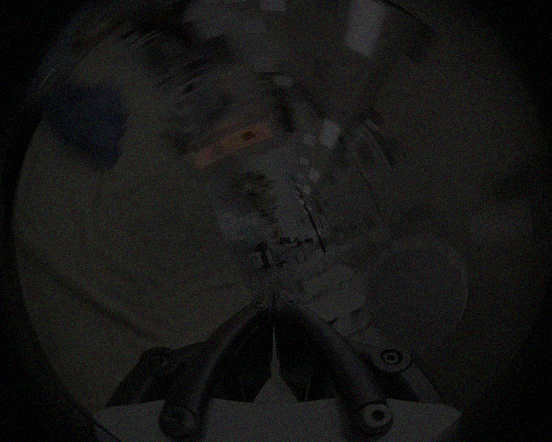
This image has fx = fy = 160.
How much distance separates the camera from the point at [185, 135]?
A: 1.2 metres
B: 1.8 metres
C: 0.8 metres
C: 0.8 metres
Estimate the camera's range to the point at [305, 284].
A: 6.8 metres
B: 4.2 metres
B: 4.2 metres
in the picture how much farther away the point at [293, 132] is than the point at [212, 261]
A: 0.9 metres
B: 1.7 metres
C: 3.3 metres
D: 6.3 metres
D: 6.3 metres
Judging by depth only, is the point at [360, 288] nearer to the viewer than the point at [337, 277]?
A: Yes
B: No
B: No
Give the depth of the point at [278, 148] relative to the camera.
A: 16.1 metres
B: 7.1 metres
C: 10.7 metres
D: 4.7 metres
B: 7.1 metres
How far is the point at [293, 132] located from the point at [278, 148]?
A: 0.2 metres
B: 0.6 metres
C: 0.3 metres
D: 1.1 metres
D: 1.1 metres
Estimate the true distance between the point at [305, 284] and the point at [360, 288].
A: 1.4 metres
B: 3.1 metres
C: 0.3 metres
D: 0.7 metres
B: 3.1 metres
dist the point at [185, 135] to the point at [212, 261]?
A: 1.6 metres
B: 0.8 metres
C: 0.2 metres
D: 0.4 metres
B: 0.8 metres
